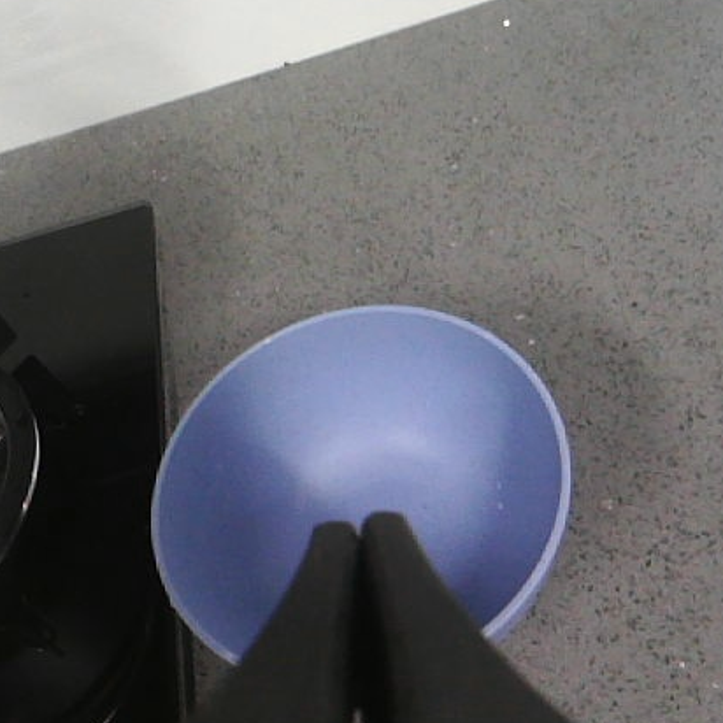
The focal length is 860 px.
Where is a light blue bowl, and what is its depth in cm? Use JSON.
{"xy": [362, 411], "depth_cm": 37.6}
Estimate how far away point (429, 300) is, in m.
0.441
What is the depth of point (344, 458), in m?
0.380
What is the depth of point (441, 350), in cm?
34.6
